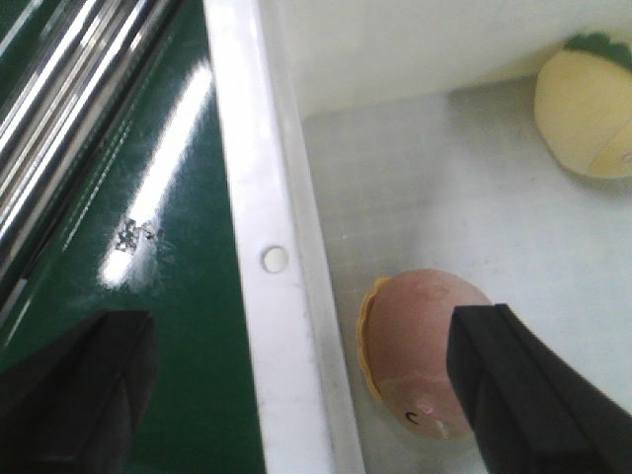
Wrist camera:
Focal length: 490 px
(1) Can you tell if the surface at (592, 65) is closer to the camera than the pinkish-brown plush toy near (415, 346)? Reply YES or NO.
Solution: NO
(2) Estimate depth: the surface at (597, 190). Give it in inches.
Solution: I'd say 13.1 inches.
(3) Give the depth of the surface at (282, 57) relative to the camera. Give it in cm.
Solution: The surface at (282, 57) sits about 19.2 centimetres away.
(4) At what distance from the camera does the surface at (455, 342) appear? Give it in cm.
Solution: Roughly 10.4 centimetres from the viewpoint.
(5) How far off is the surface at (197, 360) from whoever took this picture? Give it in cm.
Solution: It's 32.8 centimetres away.
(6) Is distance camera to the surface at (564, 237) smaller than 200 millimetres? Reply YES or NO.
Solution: NO
